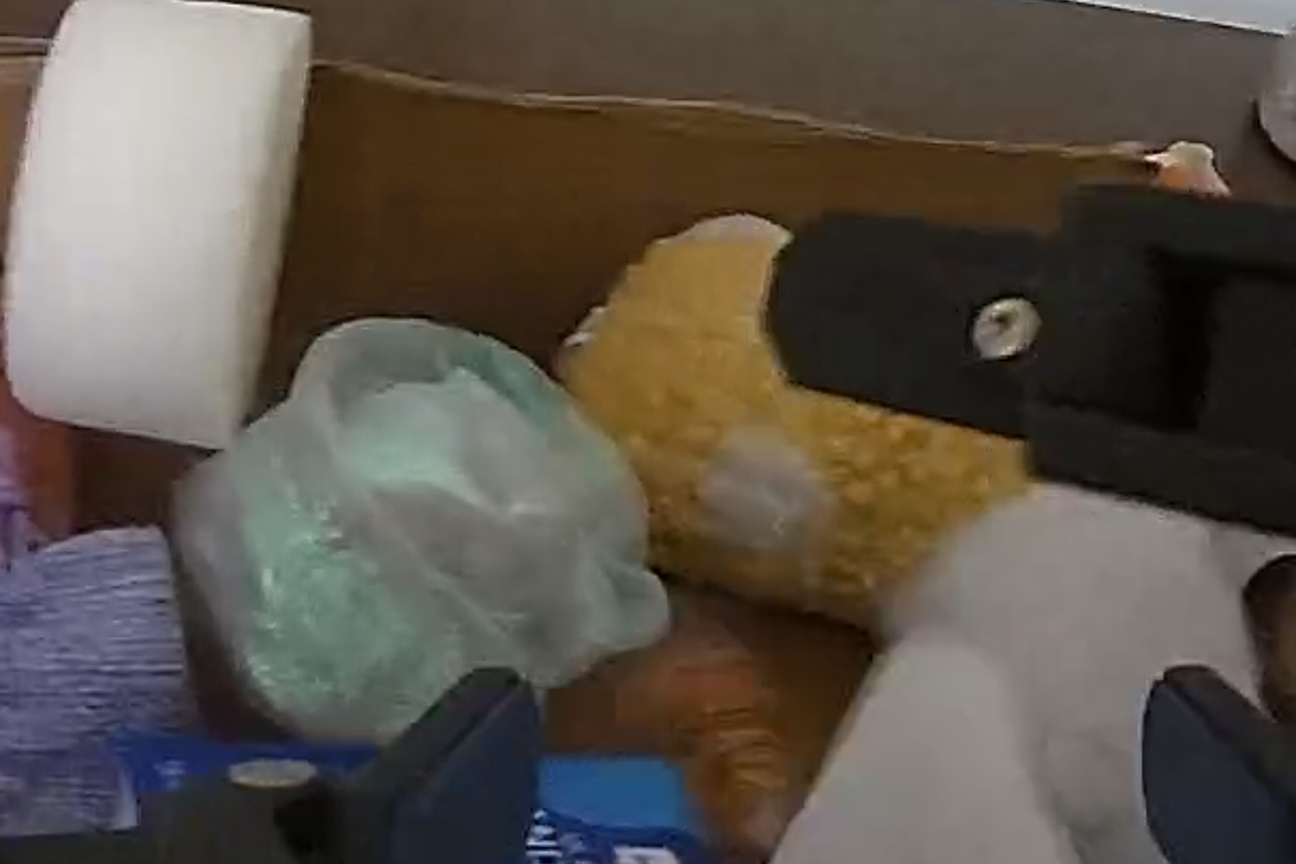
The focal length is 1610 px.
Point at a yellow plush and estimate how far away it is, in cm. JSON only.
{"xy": [777, 492], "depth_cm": 24.0}
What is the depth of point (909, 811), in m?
0.194
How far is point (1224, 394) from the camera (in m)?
0.091
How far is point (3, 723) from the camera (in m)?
0.156
